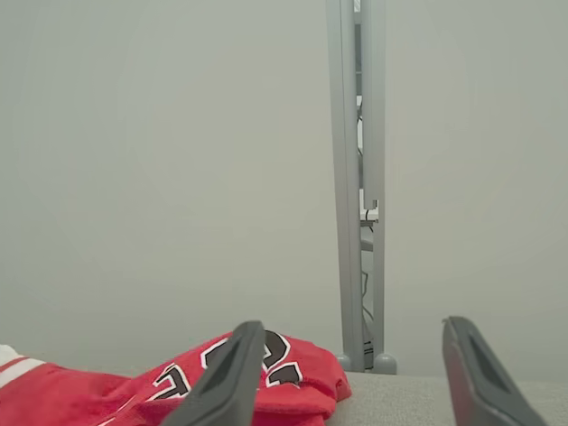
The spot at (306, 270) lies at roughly 71.3 cm from the camera.
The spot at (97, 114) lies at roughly 77.7 cm from the camera.
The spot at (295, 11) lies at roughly 66.5 cm from the camera.
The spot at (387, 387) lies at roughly 40.0 cm from the camera.
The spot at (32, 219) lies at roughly 84.6 cm from the camera.
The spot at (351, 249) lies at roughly 68.9 cm from the camera.
